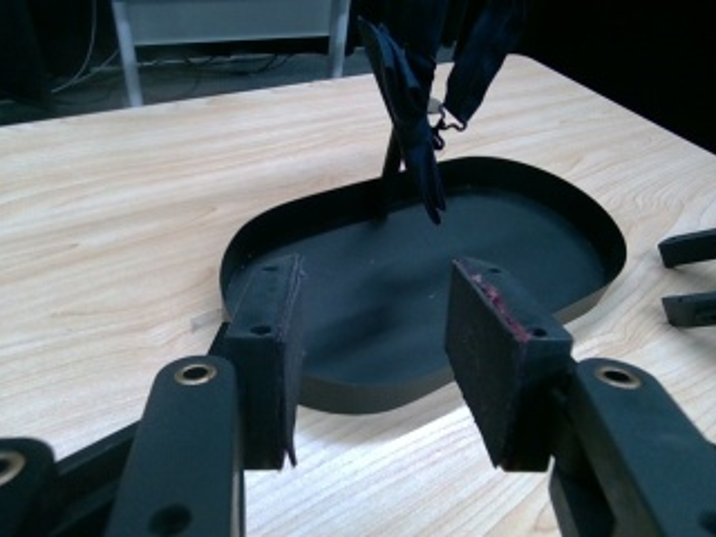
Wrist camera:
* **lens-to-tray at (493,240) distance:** 37.9 cm.
